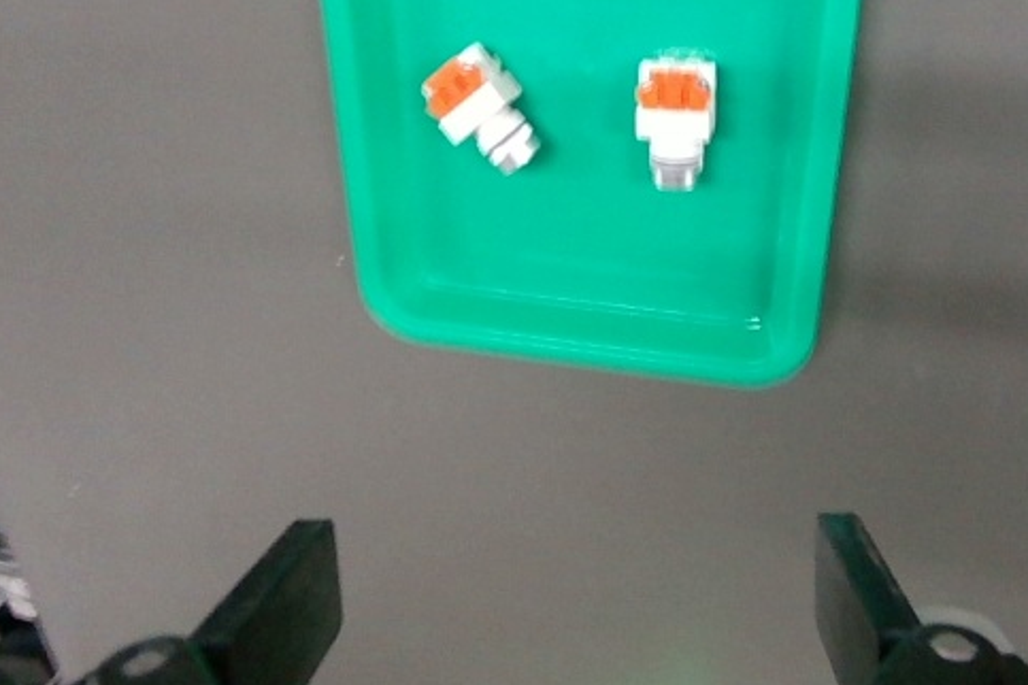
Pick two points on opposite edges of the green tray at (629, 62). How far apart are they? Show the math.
True span ~ 26.2 cm
Endpoints: (330, 62), (850, 62)
Span in pixels = 850 - 330 = 520 px
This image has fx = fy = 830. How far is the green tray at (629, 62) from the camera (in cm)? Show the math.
Distance = focal length * true span / span in pixels = 830 * 26.2 / 520 = 41.8 cm
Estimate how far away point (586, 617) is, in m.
0.605
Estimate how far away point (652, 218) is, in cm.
46.0
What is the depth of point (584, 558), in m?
0.579
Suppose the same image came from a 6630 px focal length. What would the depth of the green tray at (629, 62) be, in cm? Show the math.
Distance = focal length * true span / span in pixels = 6630 * 26.2 / 520 = 334.1 cm
